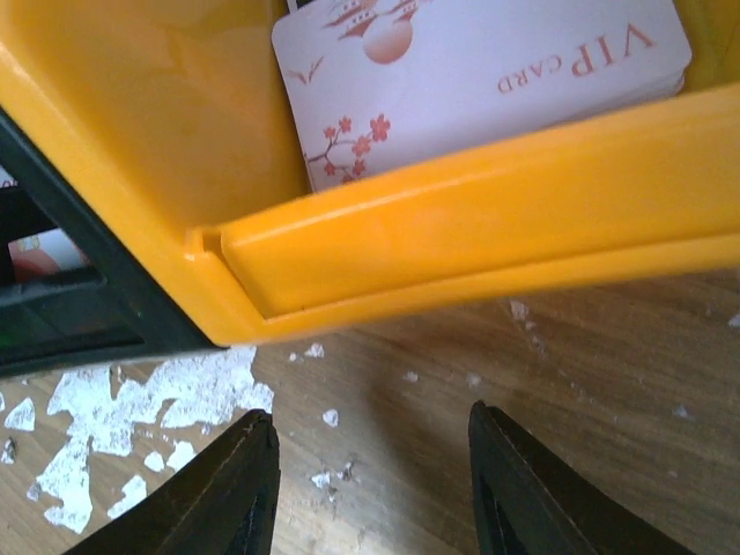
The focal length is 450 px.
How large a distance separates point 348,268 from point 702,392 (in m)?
0.075

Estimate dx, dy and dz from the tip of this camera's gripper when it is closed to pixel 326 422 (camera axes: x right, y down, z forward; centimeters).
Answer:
(-1.2, 0.5, 2.3)

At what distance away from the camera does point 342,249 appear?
74 mm

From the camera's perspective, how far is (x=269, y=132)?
10.9 centimetres

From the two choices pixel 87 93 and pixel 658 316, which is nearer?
pixel 87 93

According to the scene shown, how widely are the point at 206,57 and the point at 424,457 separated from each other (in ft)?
0.331

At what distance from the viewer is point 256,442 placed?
0.271ft

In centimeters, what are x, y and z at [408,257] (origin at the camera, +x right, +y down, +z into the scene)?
(0.6, -0.4, 7.5)

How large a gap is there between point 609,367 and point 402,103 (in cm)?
7.6

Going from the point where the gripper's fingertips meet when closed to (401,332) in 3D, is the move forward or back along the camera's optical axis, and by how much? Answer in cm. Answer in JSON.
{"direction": "forward", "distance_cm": 1.9}

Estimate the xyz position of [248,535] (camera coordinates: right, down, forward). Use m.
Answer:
(-0.022, 0.046, 0.081)

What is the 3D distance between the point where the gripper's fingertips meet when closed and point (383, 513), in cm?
2.8

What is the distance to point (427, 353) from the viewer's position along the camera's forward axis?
0.366 ft

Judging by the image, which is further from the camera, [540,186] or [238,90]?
[238,90]

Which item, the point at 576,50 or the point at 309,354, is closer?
the point at 576,50

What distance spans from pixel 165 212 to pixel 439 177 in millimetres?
43

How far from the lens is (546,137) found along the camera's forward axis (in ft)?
0.207

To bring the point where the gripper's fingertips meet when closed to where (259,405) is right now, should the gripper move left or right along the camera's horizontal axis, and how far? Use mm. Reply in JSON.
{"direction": "left", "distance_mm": 32}

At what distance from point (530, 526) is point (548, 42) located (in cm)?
9.4

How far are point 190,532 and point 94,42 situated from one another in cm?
7.0

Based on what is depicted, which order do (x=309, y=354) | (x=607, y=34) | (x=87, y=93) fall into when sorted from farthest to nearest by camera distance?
(x=309, y=354) > (x=607, y=34) > (x=87, y=93)

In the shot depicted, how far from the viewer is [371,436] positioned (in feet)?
0.374

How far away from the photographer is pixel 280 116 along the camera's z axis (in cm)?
11.7

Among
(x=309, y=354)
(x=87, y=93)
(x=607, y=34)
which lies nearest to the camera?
(x=87, y=93)

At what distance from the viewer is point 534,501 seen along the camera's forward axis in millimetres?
63

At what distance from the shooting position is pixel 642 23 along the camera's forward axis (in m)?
0.092

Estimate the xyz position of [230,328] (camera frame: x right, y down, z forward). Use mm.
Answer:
(-26, 9, 84)
